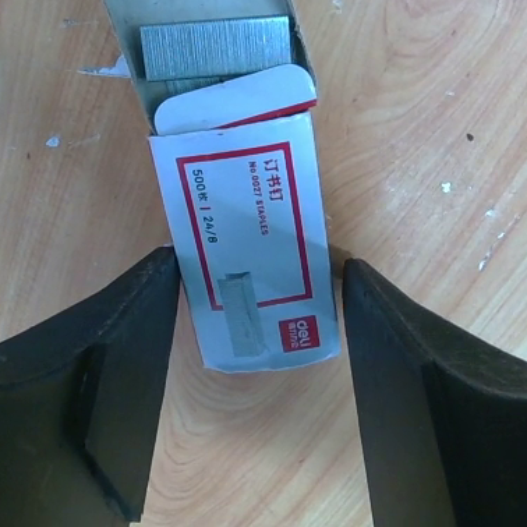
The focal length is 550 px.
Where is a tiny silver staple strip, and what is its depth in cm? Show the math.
Location: (234, 46)
Edges: (143, 53), (290, 43)
Size in pixels = sqrt((290 - 143)^2 + (53 - 43)^2) = 147 px
Real size: about 3.3 cm
Depth = focal length * real size / size in pixels = 550 * 3.3 / 147 = 12.3 cm
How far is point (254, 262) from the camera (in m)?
0.136
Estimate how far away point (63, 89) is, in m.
0.135
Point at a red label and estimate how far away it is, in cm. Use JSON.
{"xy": [300, 335], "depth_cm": 14.4}
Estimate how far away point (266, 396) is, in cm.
16.9
